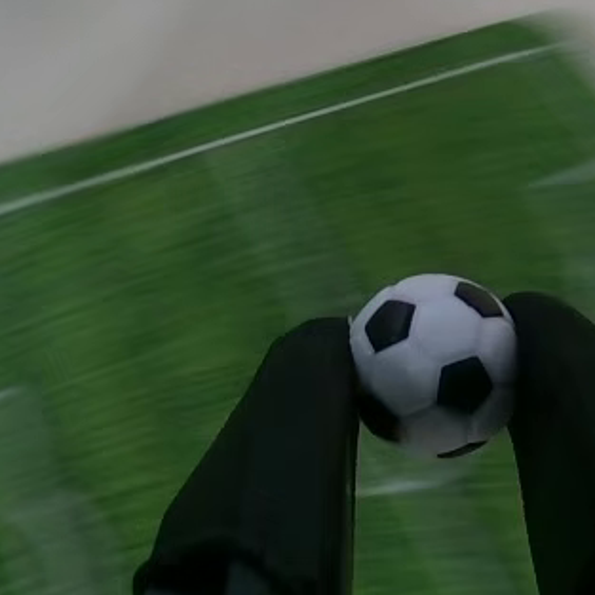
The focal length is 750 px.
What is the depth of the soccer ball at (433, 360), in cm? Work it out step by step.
Actual span ≈ 2.2 cm
Opposite edges: (433, 274), (433, 455)
Apparent span = 455 − 274 = 181 px
Distance from the camera = focal length × actual span / apparent span = 750 × 2.2 / 181 = 9.1 cm
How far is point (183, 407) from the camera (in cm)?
17.5
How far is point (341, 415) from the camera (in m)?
0.074
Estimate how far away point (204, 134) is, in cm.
22.0
